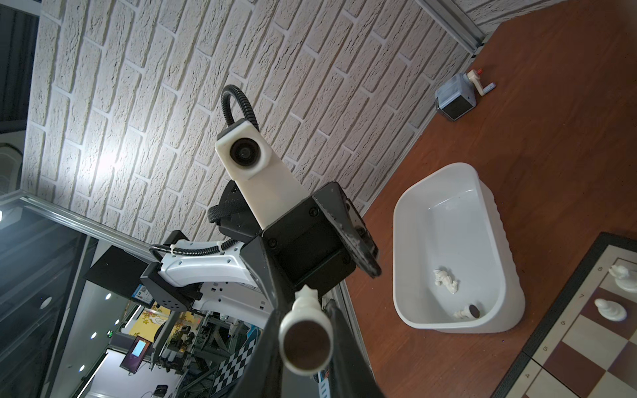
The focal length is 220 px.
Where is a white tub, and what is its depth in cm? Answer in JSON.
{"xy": [450, 235], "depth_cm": 40.6}
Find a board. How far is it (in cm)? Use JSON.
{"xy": [551, 373], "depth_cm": 22.4}
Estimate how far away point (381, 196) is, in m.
0.656
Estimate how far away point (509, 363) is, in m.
0.266
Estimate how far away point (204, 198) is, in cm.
72.1
